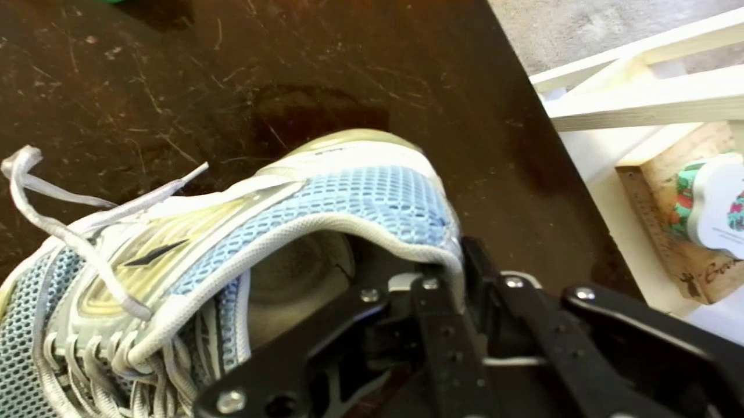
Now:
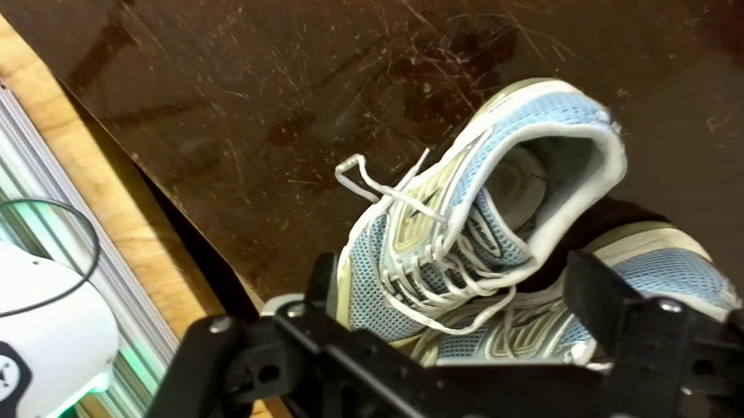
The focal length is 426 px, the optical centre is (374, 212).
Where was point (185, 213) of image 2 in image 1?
out of view
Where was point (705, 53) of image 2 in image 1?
[498, 221]
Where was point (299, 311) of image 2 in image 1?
on the gripper
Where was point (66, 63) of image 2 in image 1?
out of view
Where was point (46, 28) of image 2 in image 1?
out of view
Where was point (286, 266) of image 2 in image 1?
out of view
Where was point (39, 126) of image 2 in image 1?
out of view
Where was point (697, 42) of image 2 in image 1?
[490, 210]
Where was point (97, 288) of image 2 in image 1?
out of view
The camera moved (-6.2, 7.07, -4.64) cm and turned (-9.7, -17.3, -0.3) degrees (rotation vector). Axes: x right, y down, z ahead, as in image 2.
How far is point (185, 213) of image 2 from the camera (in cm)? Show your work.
In image 1: out of view, so can't triangulate
Depth ≈ 40.4 cm
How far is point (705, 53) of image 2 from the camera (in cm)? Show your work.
In image 1: (498, 221)
Lens distortion: small
Corrected for the turn = (498, 221) rotated by (9.7, 17.3, 0.3) degrees = (659, 145)
Parallax in y = 145 - 53 = 92 px
Pixels from centre = 145 - 212 = -67 px
Depth = (focal length * move down - pixels from centre * move ahead) / parallax = (426 * 7.07 - (-67) * (-4.64)) / 92 = (3011.82 - 310.88) / 92 = 2700.94 / 92 = 29.4 cm
